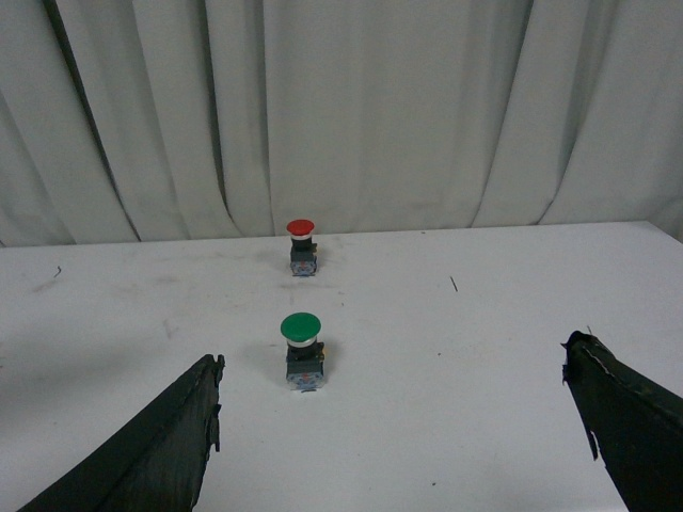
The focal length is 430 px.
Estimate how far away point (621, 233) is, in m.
0.737
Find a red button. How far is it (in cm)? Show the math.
Position in the image: (302, 226)
Opposite edges: (287, 227), (314, 227)
Apparent span = 314 - 287 = 27 px
True span ≈ 3.8 cm
Depth = focal length × true span / apparent span = 430 × 3.8 / 27 = 60.5 cm
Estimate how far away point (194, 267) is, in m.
0.671
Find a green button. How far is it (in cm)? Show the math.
Position in the image: (300, 328)
Opposite edges: (281, 327), (320, 327)
Apparent span = 320 - 281 = 39 px
True span ≈ 3.9 cm
Depth = focal length × true span / apparent span = 430 × 3.9 / 39 = 43.0 cm
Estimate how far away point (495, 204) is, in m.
0.725
